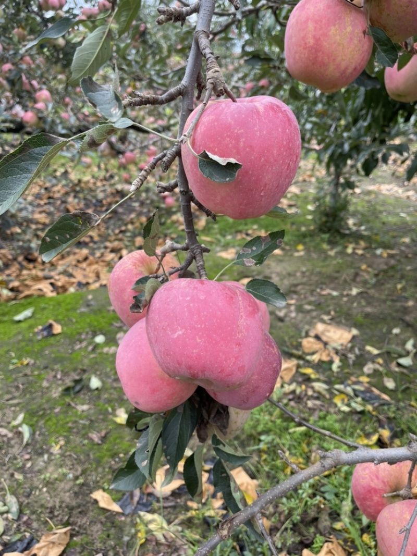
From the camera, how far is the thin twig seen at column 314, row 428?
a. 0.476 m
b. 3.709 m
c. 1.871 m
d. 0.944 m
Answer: a.
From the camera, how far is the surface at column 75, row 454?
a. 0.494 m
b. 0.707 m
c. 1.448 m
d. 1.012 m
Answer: b.
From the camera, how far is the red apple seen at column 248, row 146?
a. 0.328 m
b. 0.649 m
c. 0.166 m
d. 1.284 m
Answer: a.
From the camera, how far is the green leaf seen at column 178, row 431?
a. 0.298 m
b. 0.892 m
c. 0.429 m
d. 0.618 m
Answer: c.
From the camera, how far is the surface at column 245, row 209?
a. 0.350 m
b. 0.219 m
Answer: a.
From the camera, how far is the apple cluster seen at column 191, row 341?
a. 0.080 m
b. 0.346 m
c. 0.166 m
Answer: b.
